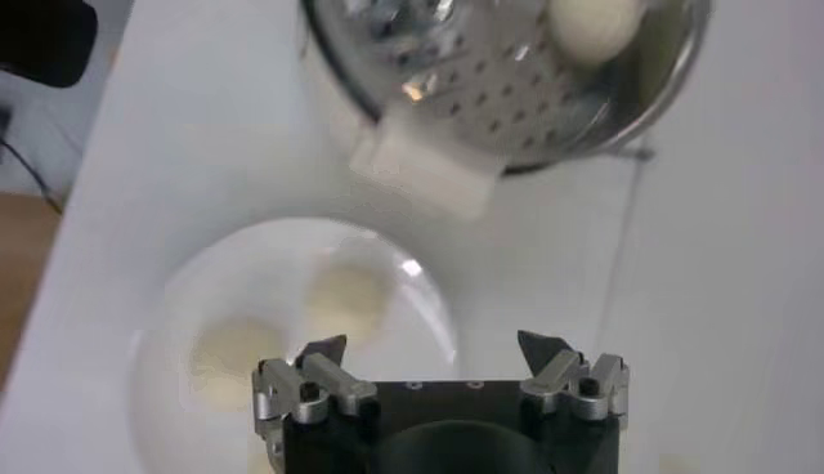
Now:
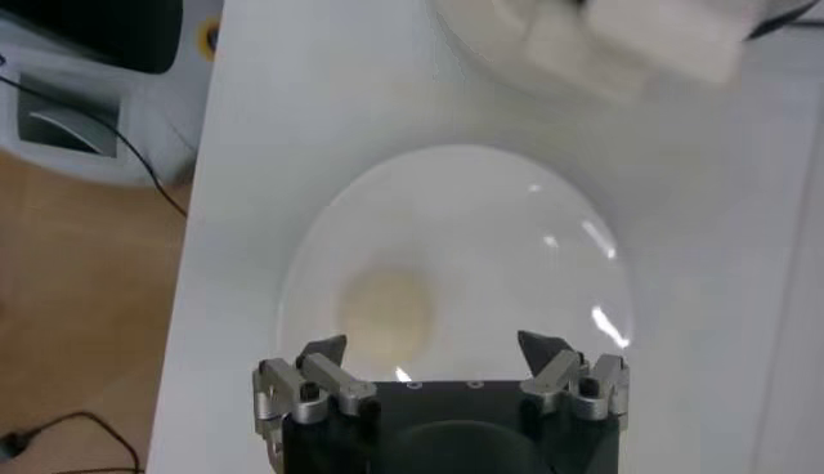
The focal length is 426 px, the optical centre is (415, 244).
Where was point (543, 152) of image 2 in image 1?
[399, 227]
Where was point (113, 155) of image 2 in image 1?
[1, 162]
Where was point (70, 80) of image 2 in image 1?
out of view
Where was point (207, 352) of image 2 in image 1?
[54, 390]
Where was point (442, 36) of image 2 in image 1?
[317, 121]
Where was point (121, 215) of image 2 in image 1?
[1, 222]
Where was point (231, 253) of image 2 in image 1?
[92, 296]
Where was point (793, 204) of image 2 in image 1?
[603, 285]
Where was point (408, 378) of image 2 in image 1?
hidden
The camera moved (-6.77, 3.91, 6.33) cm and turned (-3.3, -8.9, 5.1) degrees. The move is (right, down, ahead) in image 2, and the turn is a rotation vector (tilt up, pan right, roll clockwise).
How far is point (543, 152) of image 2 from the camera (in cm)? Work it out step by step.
Same point in image 1: (399, 227)
Lens distortion: small
Corrected for the turn = (399, 227) rotated by (3.3, 8.9, -5.1) degrees = (463, 201)
Parallax in x = 463 - 543 = -80 px
Pixels from centre = 463 - 415 = 48 px
Depth = (focal length * move right - pixels from centre * move ahead) / parallax = (426 * (-6.77) - 48 * 6.33) / (-80) = (-2884.02 - 303.84) / (-80) = -3187.86 / (-80) = 39.8 cm
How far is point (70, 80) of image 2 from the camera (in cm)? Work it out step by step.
Same point in image 1: out of view, so can't triangulate
Depth by eye ~ 78.5 cm
